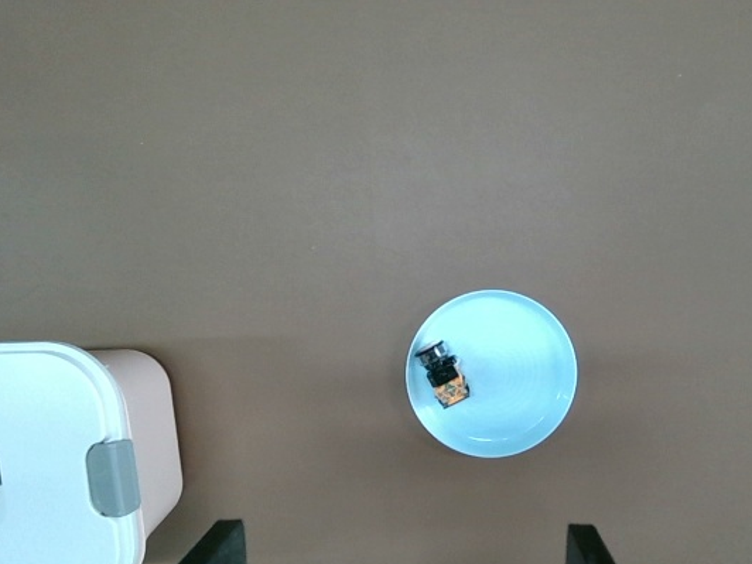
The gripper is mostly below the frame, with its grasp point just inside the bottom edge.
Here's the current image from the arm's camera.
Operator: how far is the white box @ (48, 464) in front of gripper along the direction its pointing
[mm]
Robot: 290 millimetres
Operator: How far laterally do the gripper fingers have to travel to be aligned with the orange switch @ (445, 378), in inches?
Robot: right by 0.5 inches
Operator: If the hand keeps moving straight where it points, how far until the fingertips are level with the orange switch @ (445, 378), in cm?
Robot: 41.3 centimetres
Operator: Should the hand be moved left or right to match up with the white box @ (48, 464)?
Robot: left
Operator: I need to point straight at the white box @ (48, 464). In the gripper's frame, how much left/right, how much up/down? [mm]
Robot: left by 324 millimetres; down by 80 millimetres
